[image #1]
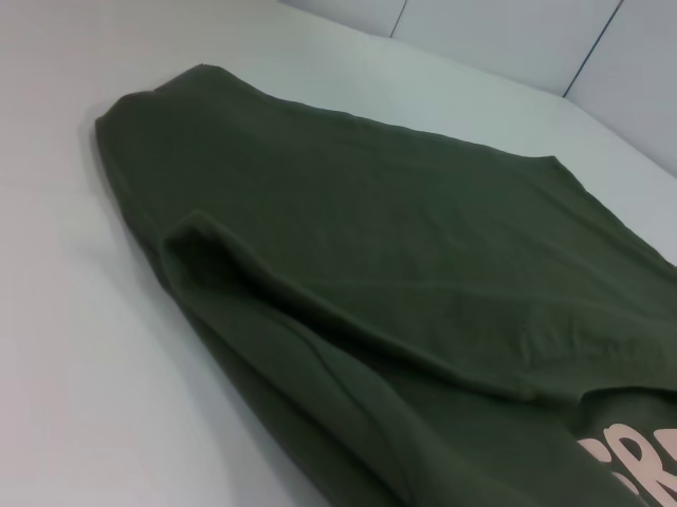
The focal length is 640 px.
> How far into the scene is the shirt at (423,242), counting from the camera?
427 millimetres
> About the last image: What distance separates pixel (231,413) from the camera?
244 millimetres
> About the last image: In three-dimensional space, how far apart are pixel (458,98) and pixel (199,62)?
392 millimetres
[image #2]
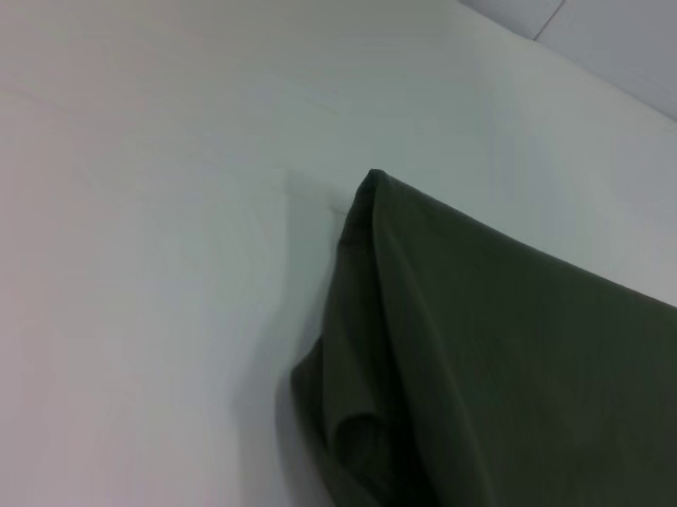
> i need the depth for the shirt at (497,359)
331 millimetres
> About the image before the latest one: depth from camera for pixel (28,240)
277 millimetres
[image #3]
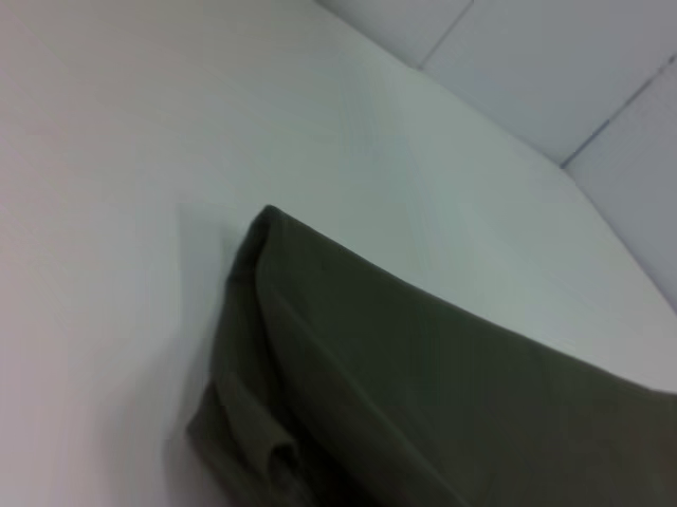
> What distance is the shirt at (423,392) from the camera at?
357 millimetres
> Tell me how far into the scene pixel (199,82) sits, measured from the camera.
472 millimetres
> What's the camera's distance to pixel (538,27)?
1000 millimetres
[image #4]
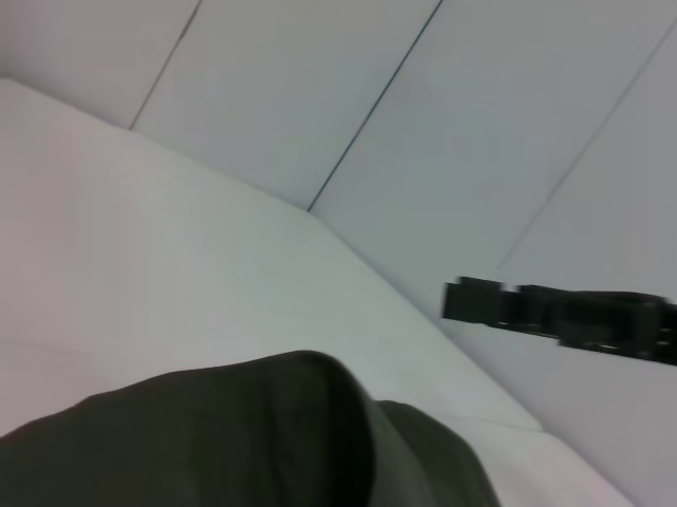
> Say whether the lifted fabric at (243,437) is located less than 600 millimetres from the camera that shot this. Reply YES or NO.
YES
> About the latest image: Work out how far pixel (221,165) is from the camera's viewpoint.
1046 millimetres
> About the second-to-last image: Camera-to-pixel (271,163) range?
454 millimetres
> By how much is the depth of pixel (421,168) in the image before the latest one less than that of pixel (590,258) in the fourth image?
202 millimetres
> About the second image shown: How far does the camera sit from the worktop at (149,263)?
263 millimetres
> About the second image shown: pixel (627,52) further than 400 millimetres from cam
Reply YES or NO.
YES
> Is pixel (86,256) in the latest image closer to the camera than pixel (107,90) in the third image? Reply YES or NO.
NO
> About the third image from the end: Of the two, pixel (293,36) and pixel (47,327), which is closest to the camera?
pixel (47,327)
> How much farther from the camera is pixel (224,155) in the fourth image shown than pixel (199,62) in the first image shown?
494 millimetres
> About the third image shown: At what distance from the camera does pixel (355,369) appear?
331 millimetres
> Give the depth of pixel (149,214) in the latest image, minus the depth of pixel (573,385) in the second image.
300 millimetres
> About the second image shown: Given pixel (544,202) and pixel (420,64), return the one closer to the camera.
pixel (544,202)
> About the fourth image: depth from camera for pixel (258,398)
266 millimetres
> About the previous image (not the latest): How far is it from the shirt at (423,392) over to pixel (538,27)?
818 millimetres
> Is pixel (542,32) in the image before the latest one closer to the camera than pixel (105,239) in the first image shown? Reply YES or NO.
NO
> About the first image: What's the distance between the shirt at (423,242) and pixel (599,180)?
437 millimetres
